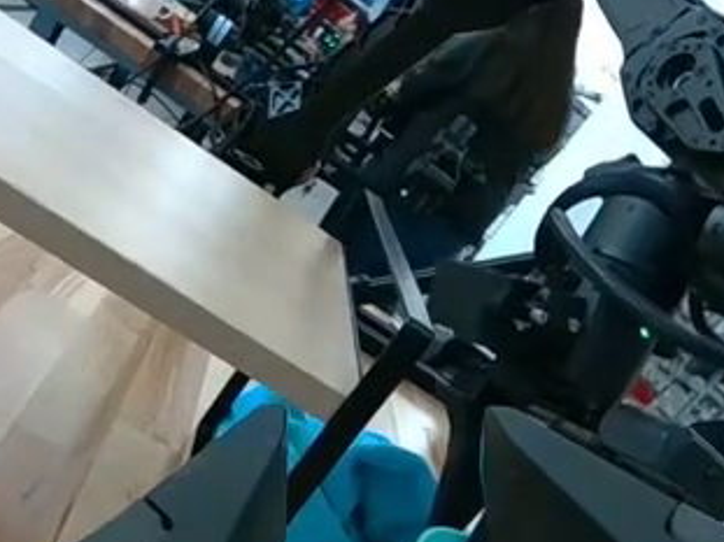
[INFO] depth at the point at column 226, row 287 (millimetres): 251
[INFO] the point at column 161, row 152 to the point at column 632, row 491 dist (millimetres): 300
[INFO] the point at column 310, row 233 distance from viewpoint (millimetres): 391
